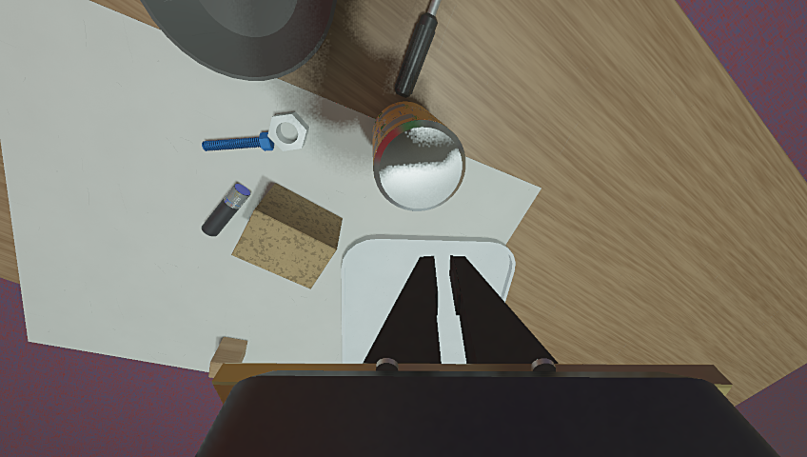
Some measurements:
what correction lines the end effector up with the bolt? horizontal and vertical 17.9 cm left, 0.1 cm up
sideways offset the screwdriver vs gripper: 1.0 cm left
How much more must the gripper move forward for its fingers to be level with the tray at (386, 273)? approximately 21.8 cm
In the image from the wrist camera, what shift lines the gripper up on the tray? 4.3 cm left, 16.9 cm down
